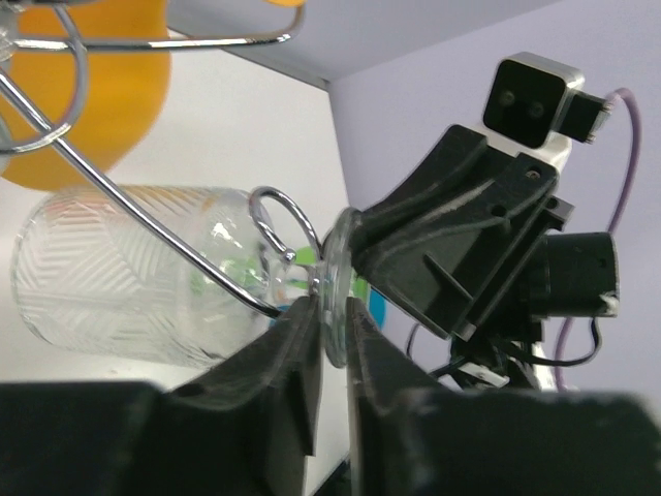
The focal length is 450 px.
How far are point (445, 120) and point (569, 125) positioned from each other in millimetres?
697

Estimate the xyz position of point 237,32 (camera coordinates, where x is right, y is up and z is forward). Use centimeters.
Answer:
(-14.5, 33.6, 70.6)

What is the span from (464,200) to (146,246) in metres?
0.138

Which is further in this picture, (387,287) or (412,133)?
(412,133)

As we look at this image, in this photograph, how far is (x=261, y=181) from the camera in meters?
0.719

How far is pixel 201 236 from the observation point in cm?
15.8

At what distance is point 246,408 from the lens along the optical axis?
56 millimetres

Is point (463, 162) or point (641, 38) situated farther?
point (641, 38)

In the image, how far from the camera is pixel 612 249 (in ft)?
0.879

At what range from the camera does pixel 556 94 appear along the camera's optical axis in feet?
0.750

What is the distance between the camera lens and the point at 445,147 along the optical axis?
237 millimetres

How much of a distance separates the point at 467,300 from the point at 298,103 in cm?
71.5

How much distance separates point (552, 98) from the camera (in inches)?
9.05

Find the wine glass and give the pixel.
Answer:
[109, 273]

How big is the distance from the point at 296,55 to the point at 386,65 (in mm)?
211

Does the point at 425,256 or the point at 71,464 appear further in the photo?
the point at 425,256

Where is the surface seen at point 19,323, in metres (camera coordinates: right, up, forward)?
(-0.268, -0.066, 0.392)

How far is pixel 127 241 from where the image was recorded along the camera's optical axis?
159mm
